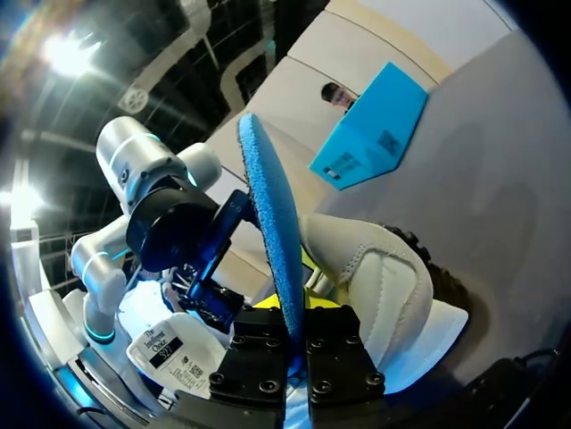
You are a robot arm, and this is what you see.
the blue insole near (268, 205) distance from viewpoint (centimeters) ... 7
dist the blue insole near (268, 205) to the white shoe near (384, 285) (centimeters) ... 7
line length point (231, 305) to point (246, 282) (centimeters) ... 184
